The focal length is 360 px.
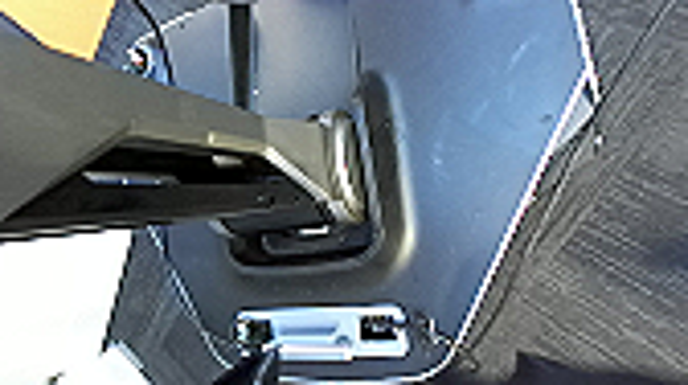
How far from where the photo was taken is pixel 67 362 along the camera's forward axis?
752 mm

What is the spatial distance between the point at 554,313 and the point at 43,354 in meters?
0.943

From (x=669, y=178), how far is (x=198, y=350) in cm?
86.7

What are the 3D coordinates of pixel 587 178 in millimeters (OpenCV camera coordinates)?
(366, -25, 513)

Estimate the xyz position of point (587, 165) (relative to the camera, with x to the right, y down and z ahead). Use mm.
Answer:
(365, -43, 512)

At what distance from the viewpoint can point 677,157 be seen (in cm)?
47.2

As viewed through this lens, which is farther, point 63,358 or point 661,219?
point 63,358

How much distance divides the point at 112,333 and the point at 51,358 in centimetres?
14.2

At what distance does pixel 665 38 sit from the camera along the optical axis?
0.477 meters

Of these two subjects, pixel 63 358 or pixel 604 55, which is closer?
pixel 604 55

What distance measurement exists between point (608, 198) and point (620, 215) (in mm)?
27

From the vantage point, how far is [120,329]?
2.794 ft

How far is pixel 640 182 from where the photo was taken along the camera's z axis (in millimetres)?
489

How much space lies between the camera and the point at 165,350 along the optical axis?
79.2 cm

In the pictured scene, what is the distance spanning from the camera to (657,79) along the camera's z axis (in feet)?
1.572

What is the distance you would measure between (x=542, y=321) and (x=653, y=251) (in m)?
0.176

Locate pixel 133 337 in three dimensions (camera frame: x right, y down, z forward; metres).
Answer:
(-0.469, 0.332, 0.830)

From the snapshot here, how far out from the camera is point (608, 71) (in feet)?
1.649

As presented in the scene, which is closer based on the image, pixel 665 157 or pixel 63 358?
pixel 665 157

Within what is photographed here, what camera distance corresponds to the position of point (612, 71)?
0.501 meters

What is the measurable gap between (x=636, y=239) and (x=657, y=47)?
263mm
